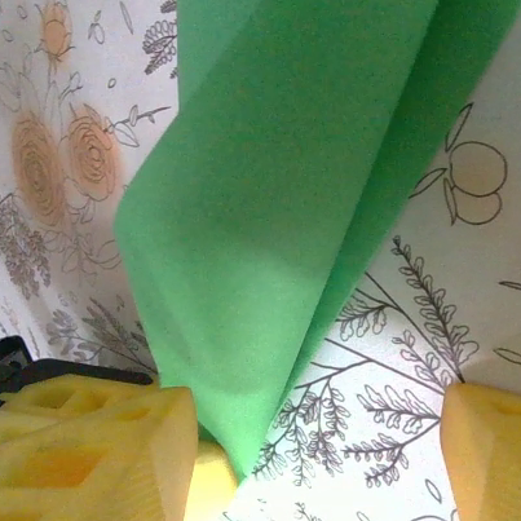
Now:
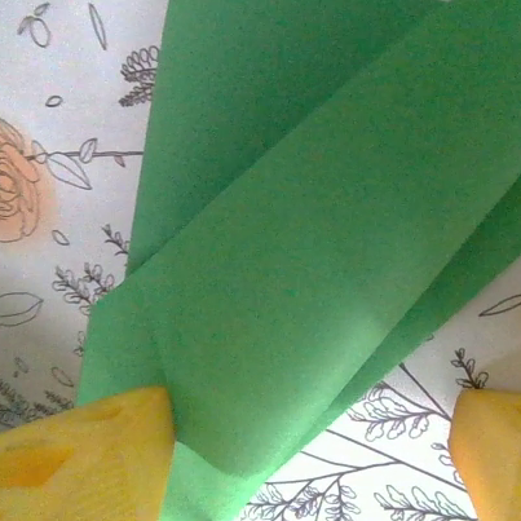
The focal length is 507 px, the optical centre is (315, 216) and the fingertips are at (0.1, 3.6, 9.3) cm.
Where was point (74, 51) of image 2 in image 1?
[117, 40]
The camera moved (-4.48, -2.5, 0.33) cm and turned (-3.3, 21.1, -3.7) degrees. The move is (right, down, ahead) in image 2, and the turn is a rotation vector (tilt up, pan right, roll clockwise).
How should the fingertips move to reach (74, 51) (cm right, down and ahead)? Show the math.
Match in image 1: (117, 40)
Lens distortion: small
Without the rotation = (117, 40) rotated by (3.3, -21.1, 3.7) degrees = (-140, -68)
Disparity in x = -140 - 74 = -214 px
Pixels from centre = -140 - 315 = -455 px
Depth = (focal length × move right - pixels from centre × move ahead) / disparity = (507 × (-4.48) - (-455) × 0.33) / (-214) = (-2271.36 - (-150.15)) / (-214) = -2121.21 / (-214) = 9.9 cm
Right of the camera = (x - centre x) × depth / focal length = (74 - 315) × 9.9 / 507 = -4.7 cm
Down from the camera = (y - centre y) × depth / focal length = (51 - 216) × 9.9 / 507 = -3.2 cm
From the fingertips = (right, down, depth) - fingertips = (-4.7, -3.2, 9.9) - (0.1, 3.6, 9.3) = (-4.8, -6.8, 0.6) cm
Is that point where the fingertips would close? no
